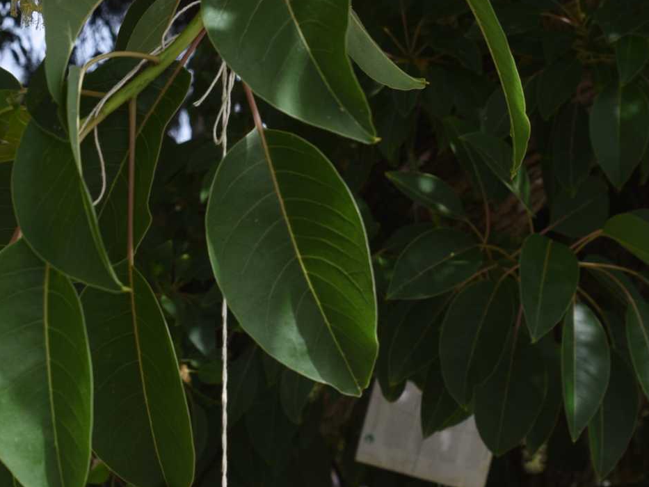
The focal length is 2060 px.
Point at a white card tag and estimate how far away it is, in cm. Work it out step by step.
Pixel: (419, 449)
Opposite edges: (364, 417), (487, 474)
Apparent span = √((487 − 364)² + (474 − 417)²) = 136 px
Physical span ≈ 14.2 cm
Distance = focal length × physical span / apparent span = 2060 × 14.2 / 136 = 215.1 cm
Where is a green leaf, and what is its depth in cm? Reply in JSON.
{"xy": [30, 376], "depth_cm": 96.3}
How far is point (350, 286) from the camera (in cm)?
98.6
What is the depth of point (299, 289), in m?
0.996
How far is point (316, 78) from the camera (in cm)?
94.5
